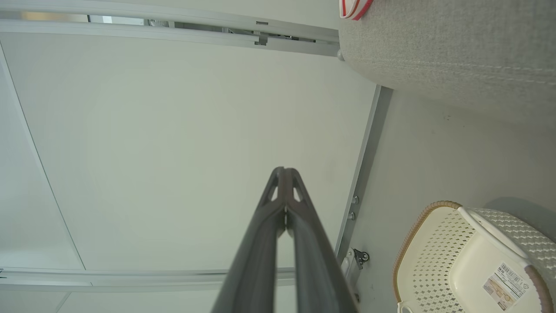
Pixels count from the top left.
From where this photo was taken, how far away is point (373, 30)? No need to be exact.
28 centimetres

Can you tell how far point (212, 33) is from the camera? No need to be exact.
62 centimetres

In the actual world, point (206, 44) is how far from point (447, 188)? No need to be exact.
77 centimetres

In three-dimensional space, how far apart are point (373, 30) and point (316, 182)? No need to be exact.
64 centimetres

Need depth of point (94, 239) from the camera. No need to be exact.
87 centimetres

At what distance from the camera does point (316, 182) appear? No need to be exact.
86 centimetres

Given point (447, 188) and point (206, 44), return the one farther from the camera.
point (206, 44)

